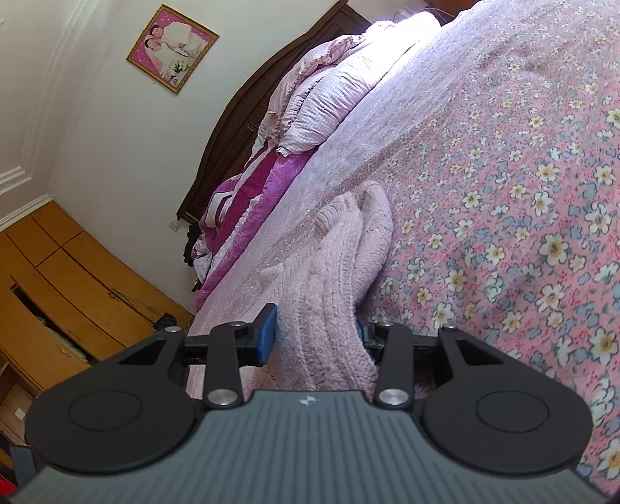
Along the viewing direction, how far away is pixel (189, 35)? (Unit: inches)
66.2 inches
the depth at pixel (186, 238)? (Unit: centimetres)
242.8 centimetres
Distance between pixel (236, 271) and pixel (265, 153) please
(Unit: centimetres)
95.0 centimetres
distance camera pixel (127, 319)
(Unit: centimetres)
218.1 centimetres
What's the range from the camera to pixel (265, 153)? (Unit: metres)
1.665 metres
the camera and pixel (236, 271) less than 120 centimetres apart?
yes
